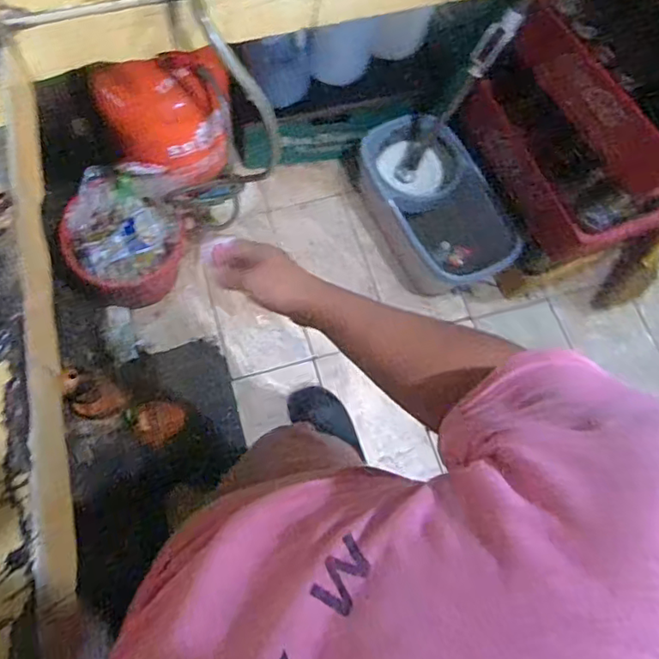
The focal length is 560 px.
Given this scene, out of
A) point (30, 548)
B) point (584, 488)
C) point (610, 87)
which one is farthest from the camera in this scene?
point (610, 87)

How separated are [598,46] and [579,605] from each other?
96.2 centimetres

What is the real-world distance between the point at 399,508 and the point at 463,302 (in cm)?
117.0

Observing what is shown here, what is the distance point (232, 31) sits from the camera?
669mm

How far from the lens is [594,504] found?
20.9cm

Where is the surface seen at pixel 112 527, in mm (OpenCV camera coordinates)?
(-437, 376, 1132)

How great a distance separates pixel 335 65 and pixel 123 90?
456 millimetres

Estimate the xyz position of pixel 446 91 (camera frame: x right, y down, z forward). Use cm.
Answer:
(24.6, -52.7, 120.6)

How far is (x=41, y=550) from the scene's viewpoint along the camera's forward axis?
1.460 feet

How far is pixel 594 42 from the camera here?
0.913 m

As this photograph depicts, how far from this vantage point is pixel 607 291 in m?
1.418

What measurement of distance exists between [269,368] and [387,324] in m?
0.863

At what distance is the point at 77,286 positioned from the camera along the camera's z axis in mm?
1223

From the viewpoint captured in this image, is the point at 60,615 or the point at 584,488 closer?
the point at 584,488

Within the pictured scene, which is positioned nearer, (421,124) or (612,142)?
(612,142)

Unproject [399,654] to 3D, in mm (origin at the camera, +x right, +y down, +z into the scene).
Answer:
(20, 108, 223)

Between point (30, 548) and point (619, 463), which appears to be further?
point (30, 548)

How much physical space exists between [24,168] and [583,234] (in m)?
0.983

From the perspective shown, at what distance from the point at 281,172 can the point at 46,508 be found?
3.498 ft

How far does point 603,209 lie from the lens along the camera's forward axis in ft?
3.537

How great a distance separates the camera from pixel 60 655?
0.459 meters

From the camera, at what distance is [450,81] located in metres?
1.192

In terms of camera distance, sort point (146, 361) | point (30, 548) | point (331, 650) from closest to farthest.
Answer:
point (331, 650) < point (30, 548) < point (146, 361)
